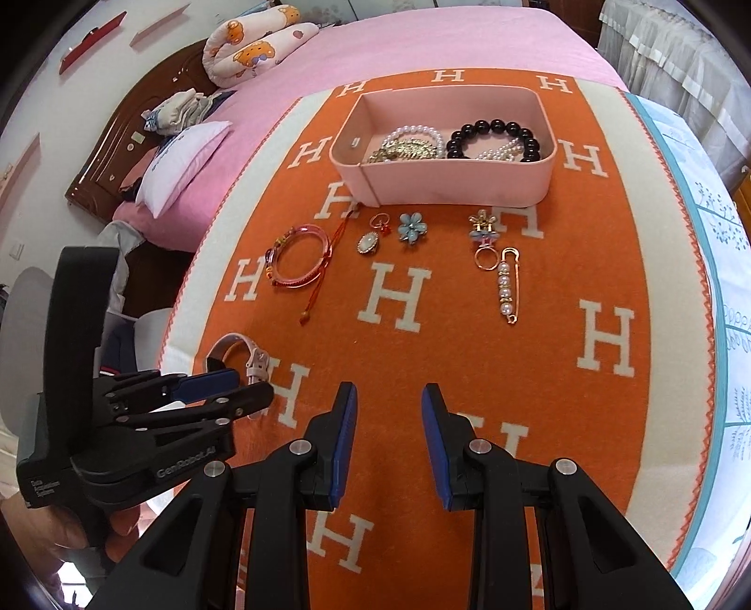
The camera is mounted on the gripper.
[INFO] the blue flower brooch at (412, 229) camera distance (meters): 0.197
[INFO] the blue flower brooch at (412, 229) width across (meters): 0.021
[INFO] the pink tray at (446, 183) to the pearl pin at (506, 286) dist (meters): 0.085
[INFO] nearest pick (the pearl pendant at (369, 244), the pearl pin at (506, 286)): pearl pin
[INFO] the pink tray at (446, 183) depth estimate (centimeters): 18.6
